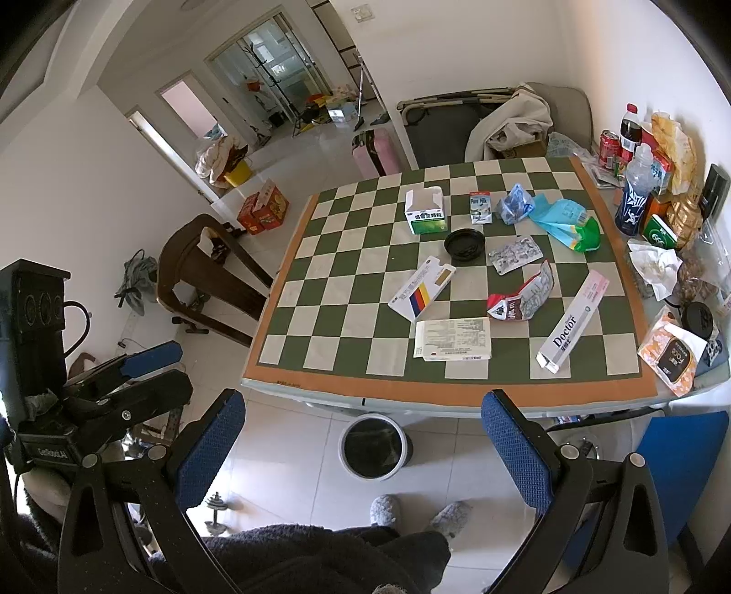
Does the spot at pixel (404, 76) appear closer to the camera than the crumpled wrapper at pixel (521, 296) in this picture? Return a boolean. False
Nearer to camera: the round bin at pixel (375, 446), or the green checkered table at pixel (320, 320)? Answer in a sentence. The green checkered table is closest.
Would you say the spot at pixel (137, 365) lies more than 25 cm from where the camera is? Return a boolean. False
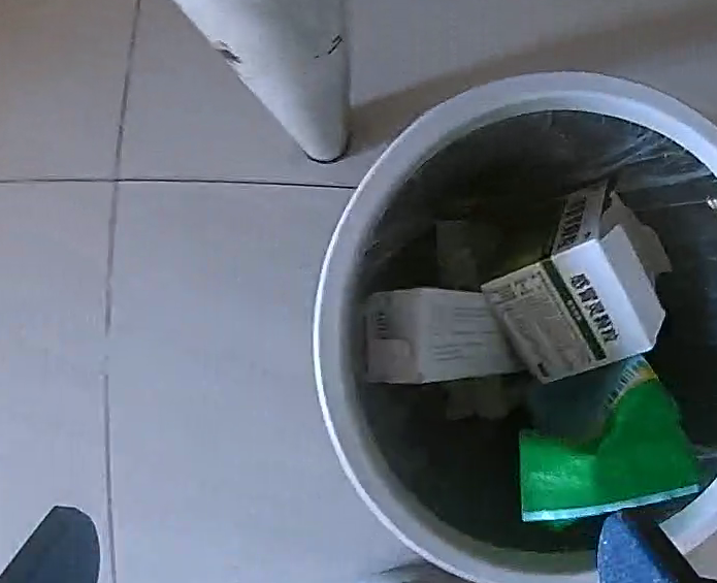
Does the white waste bin at pixel (562, 104) appear closer to the camera than the white carton at pixel (576, 300) in this picture? Return a boolean. True
Nearer to camera: the green wrapper at pixel (608, 456), or the spot at pixel (62, 271)? Answer in a sentence. The green wrapper at pixel (608, 456) is closest.
Would you say the spot at pixel (681, 91) lies more than 30 cm from where the camera is? Return a boolean. True
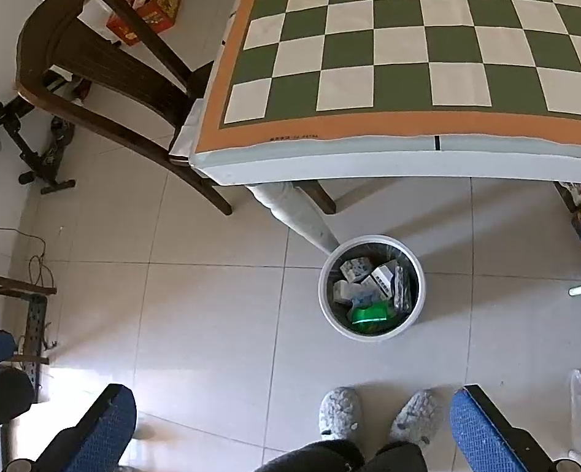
Does the spot at pixel (53, 378) appear closer to the camera than the waste bin at pixel (372, 293) in this picture? Return a boolean. False
Nearer to camera: the worktop at pixel (467, 158), or the spot at pixel (43, 416)? Answer in a sentence. The worktop at pixel (467, 158) is closest.
Would you say the brown chair at pixel (99, 65) lies more than 30 cm from where the camera is? Return a boolean. True
